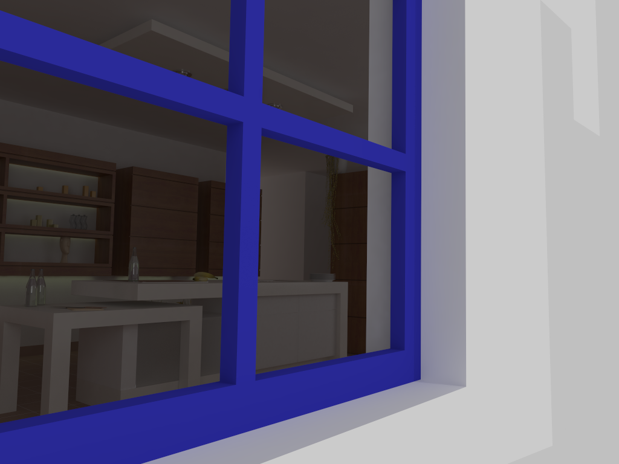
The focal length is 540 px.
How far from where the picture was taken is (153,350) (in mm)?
3434

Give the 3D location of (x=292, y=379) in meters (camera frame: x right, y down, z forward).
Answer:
(-0.02, 0.19, 0.69)

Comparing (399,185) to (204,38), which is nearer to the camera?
(399,185)

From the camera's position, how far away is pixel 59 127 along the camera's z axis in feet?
18.5

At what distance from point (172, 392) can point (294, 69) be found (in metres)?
4.00

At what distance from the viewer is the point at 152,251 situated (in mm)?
6021

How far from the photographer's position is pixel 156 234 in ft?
19.9

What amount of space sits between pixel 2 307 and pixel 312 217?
5888 millimetres

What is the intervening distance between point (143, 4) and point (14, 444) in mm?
3330

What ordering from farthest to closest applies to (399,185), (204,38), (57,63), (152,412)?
(204,38) → (399,185) → (152,412) → (57,63)

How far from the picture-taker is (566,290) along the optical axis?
1378 millimetres

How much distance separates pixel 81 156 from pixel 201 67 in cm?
257

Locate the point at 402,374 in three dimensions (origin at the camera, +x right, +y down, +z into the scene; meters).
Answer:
(0.16, 0.24, 0.90)

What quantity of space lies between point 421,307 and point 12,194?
4.93m

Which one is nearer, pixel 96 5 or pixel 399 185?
pixel 399 185

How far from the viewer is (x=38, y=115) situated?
5.47m

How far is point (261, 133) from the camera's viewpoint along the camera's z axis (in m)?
0.69

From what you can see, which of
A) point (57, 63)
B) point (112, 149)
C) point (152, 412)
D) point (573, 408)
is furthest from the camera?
point (112, 149)

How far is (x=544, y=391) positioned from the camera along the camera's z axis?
3.99ft

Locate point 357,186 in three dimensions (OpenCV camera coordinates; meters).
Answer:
(0.53, -0.50, 5.92)

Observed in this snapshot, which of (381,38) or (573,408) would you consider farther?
(573,408)

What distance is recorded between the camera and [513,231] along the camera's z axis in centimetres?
109

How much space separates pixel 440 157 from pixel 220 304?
3.48 metres
